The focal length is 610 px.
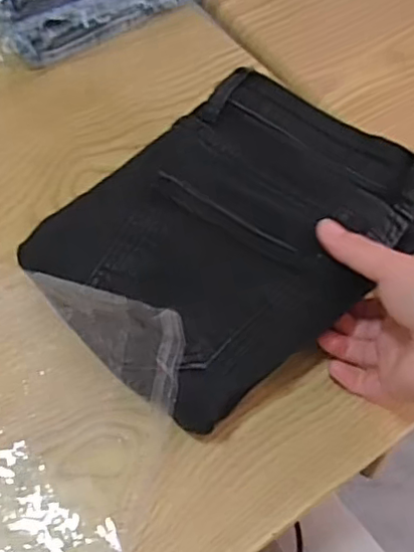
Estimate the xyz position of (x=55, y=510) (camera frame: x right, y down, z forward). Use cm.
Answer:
(-9.1, 14.2, 35.1)

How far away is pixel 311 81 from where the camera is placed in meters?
0.54

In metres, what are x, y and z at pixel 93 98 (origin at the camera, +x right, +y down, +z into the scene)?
(-0.098, -0.153, 0.535)

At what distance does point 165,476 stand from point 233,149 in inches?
8.72

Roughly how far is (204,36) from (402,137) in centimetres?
19.8

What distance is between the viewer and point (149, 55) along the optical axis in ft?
1.83

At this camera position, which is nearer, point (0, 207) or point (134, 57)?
point (0, 207)

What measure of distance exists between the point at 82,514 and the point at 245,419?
0.12 metres

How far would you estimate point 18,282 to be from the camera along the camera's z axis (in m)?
0.41

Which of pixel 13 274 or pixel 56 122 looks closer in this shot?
pixel 13 274

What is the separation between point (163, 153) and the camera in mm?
423

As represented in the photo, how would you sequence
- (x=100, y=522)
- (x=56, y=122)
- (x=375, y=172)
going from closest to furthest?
(x=100, y=522) < (x=375, y=172) < (x=56, y=122)

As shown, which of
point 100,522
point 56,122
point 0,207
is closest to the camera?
point 100,522

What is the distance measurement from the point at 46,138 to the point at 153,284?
202 millimetres

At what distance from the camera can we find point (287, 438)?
386mm

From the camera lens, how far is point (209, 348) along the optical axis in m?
0.35

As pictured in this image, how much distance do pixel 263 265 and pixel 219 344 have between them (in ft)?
0.20

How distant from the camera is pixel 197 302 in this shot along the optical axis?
37.3cm

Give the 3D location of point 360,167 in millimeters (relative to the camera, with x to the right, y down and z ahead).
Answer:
(100, -70, 415)

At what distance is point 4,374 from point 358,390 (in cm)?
23.1

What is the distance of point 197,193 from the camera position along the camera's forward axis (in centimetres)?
40.9

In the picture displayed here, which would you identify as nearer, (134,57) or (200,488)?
(200,488)

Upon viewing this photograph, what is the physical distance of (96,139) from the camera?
507 millimetres
